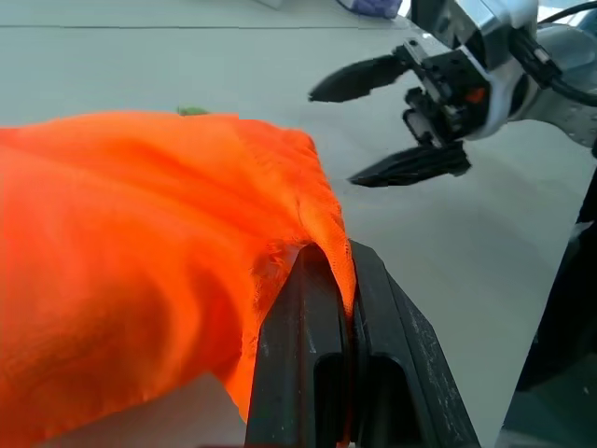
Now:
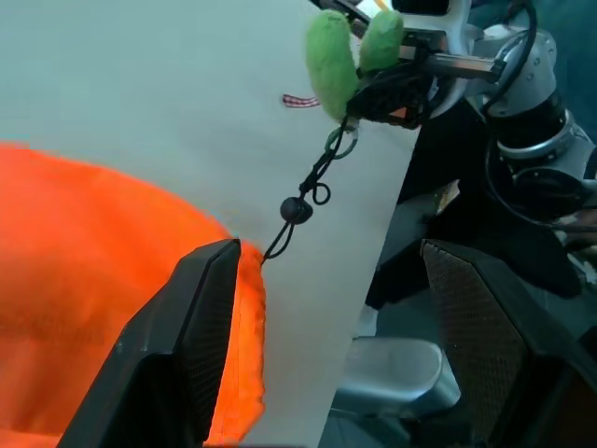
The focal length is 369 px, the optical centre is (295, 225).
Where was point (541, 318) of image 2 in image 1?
on the gripper
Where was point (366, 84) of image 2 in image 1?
moved
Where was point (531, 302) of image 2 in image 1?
on the gripper
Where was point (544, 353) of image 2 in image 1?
on the gripper
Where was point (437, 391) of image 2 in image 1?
out of view
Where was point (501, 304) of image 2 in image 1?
on the gripper
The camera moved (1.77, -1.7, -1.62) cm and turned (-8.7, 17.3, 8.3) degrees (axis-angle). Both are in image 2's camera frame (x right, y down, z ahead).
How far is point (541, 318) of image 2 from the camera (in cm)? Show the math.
In image 1: it moves with the camera, so can't triangulate
Depth by eye ≈ 6.4 cm
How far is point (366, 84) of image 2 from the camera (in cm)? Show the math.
In image 1: it moved, so can't triangulate
Depth by eye ≈ 19.5 cm
